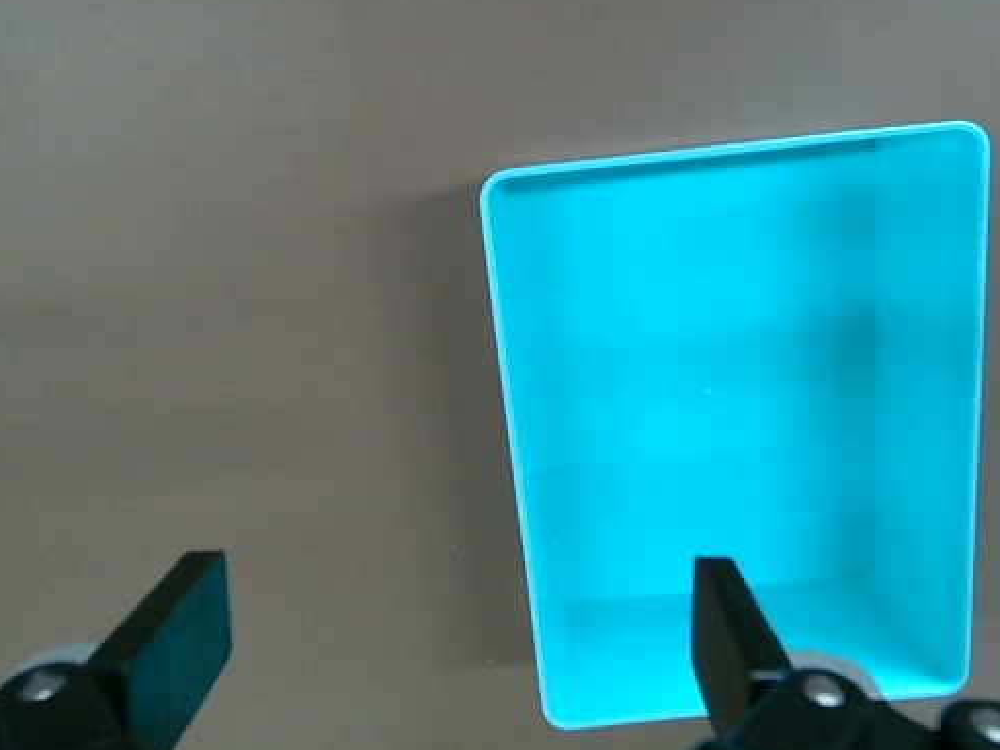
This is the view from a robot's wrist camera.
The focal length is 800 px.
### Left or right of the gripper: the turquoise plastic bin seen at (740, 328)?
right

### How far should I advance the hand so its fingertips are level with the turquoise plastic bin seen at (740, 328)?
~33.2 centimetres

